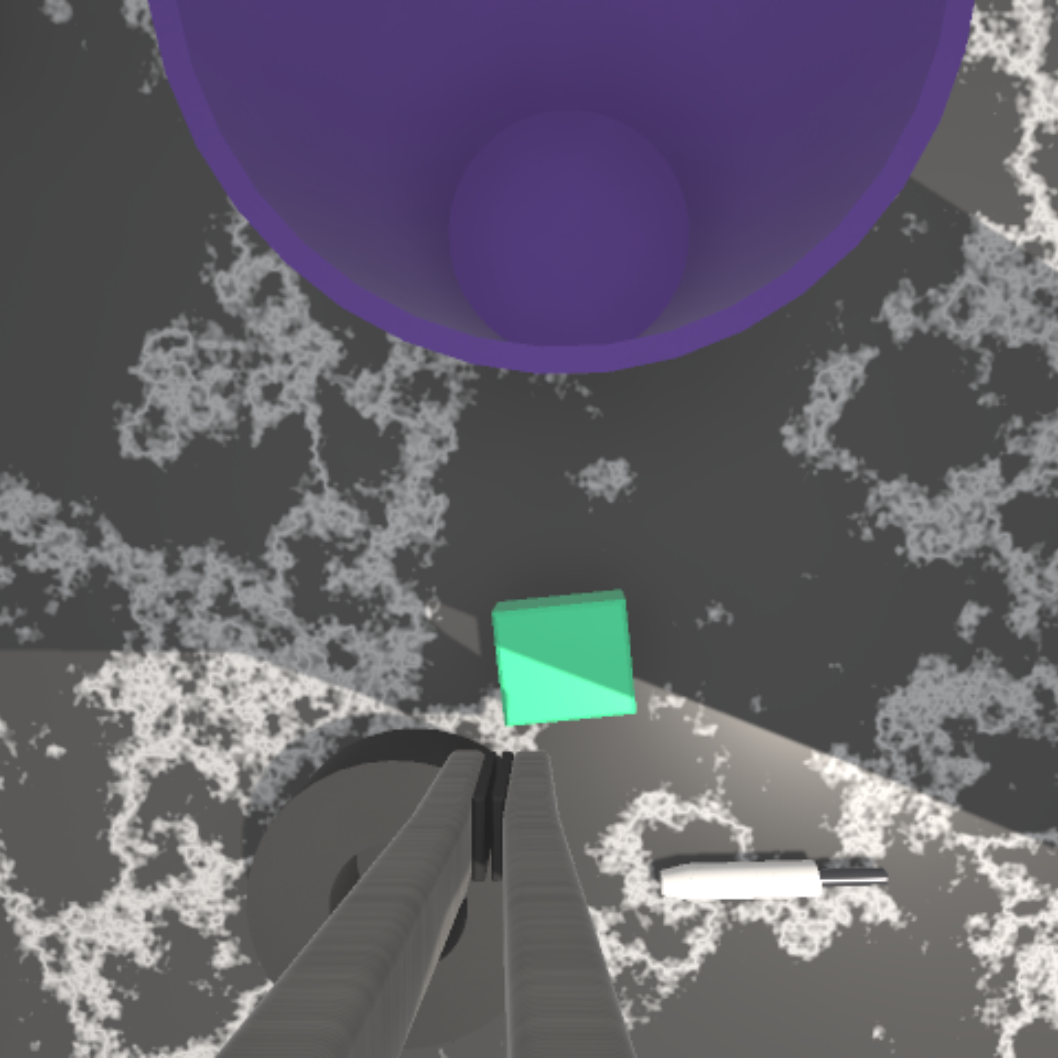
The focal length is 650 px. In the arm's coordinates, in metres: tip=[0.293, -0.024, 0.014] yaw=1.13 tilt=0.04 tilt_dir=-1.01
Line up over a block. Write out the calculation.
Block: pixel (563, 657)
Spot straight below the gripper: (516, 716)
Error right in the picture: about 0.012 m
Error up in the picture: about 0.019 m
Picture right, in the arm's axes = (cos(yaw), sin(yaw)) = (cos(1.13), sin(1.13)) = (0.427, 0.904)
Picture up, in the arm's axes = (-sin(yaw), cos(yaw)) = (-0.904, 0.427)
Move = error right * picture right + error up * picture up = 0.012 * (0.427, 0.904) + 0.019 * (-0.904, 0.427) = (-0.012, 0.019) m
New position = tip + move = (0.293, -0.024) + (-0.012, 0.019) = (0.281, -0.005) m
Distance to move = sqrt((-0.012)^2 + 0.019^2) = 0.022 m
Lined up before moving (within 0.02 m)? 0.022 >= 0.02, so no
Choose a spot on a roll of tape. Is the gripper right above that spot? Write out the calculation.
Roll of tape: pixel (349, 823)
Spot straight below the gripper: (516, 716)
Error right in the picture: about -0.037 m
Error up in the picture: about -0.018 m
Picture right, in the arm's axes = (cos(yaw), sin(yaw)) = (cos(1.13), sin(1.13)) = (0.427, 0.904)
Picture up, in the arm's axes = (-sin(yaw), cos(yaw)) = (-0.904, 0.427)
Move = error right * picture right + error up * picture up = -0.037 * (0.427, 0.904) + (-0.018) * (-0.904, 0.427) = (0.000, -0.041) m
New position = tip + move = (0.293, -0.024) + (0.000, -0.041) = (0.293, -0.065) m
Distance to move = sqrt(0.000^2 + (-0.041)^2) = 0.041 m
Lined up (within 0.02 m)? 0.041 >= 0.02, so no
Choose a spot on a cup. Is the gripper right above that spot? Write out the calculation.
Cup: pixel (563, 157)
Spot straight below the gripper: (516, 716)
Error right in the picture: about 0.012 m
Error up in the picture: about 0.135 m
Picture right, in the arm's axes = (cos(yaw), sin(yaw)) = (cos(1.13), sin(1.13)) = (0.427, 0.904)
Picture up, in the arm's axes = (-sin(yaw), cos(yaw)) = (-0.904, 0.427)
Move = error right * picture right + error up * picture up = 0.012 * (0.427, 0.904) + 0.135 * (-0.904, 0.427) = (-0.117, 0.068) m
New position = tip + move = (0.293, -0.024) + (-0.117, 0.068) = (0.176, 0.044) m
Distance to move = sqrt((-0.117)^2 + 0.068^2) = 0.135 m
Lined up (within 0.02 m)? 0.135 >= 0.02, so no
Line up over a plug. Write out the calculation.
Plug: pixel (761, 880)
Spot straight below the gripper: (516, 716)
Error right in the picture: about 0.061 m
Error up in the picture: about -0.039 m
Picture right, in the arm's axes = (cos(yaw), sin(yaw)) = (cos(1.13), sin(1.13)) = (0.427, 0.904)
Picture up, in the arm's axes = (-sin(yaw), cos(yaw)) = (-0.904, 0.427)
Move = error right * picture right + error up * picture up = 0.061 * (0.427, 0.904) + (-0.039) * (-0.904, 0.427) = (0.061, 0.038) m
New position = tip + move = (0.293, -0.024) + (0.061, 0.038) = (0.354, 0.014) m
Distance to move = sqrt(0.061^2 + 0.038^2) = 0.072 m
Lined up before moving (within 0.02 m)? 0.072 >= 0.02, so no
